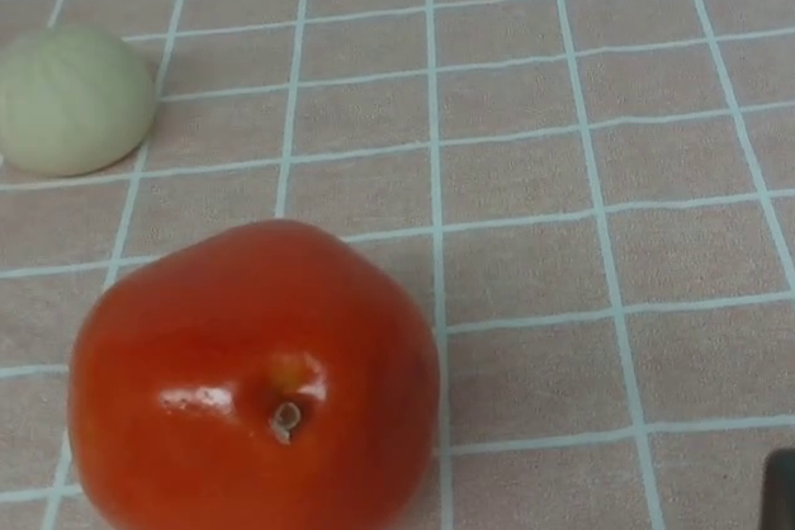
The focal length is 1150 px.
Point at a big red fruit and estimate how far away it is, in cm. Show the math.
Location: (255, 354)
Edge pixels: (83, 491), (425, 320)
Size in the image = sqrt((425 - 83)^2 + (491 - 320)^2) = 382 px
Physical size ≈ 7.9 cm
Distance = focal length * physical size / size in the image = 1150 * 7.9 / 382 = 23.8 cm
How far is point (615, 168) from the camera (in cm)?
36.0
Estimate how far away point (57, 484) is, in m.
0.291
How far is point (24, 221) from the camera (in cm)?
36.3
